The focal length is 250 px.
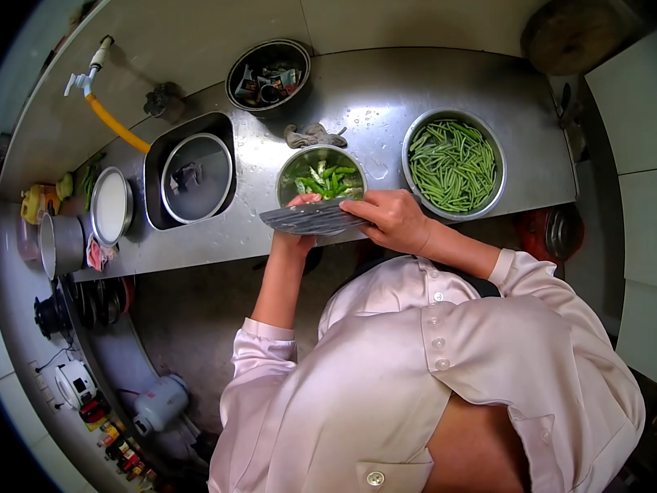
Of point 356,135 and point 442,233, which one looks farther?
point 356,135

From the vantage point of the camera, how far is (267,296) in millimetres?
384

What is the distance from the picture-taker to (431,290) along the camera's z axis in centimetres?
29.2

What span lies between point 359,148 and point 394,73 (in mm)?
253

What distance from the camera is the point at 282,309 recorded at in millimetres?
389

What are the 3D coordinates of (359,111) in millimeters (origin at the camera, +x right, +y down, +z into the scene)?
(72, -334, 558)

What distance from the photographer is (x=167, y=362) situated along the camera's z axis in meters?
1.510

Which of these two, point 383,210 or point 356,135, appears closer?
point 383,210

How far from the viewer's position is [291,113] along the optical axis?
58.1 cm

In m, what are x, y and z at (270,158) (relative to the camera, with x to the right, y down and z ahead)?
(-0.151, -0.220, 0.602)

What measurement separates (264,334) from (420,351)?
254mm

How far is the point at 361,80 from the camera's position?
0.555 m

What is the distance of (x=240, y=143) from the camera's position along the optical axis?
0.597 metres

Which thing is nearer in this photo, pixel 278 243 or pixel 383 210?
pixel 383 210

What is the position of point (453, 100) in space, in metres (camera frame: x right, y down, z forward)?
(0.326, -0.384, 0.528)

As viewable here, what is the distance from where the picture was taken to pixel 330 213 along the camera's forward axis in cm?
36.2

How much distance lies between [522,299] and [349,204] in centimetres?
25.7

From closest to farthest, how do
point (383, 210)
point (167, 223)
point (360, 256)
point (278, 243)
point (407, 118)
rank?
point (383, 210)
point (278, 243)
point (407, 118)
point (167, 223)
point (360, 256)

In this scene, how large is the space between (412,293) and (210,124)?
77.1cm

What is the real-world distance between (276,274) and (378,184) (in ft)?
1.048

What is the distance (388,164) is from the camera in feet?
1.837

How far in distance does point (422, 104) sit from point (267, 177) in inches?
17.30

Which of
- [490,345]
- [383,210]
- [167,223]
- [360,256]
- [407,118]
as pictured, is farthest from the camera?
[360,256]
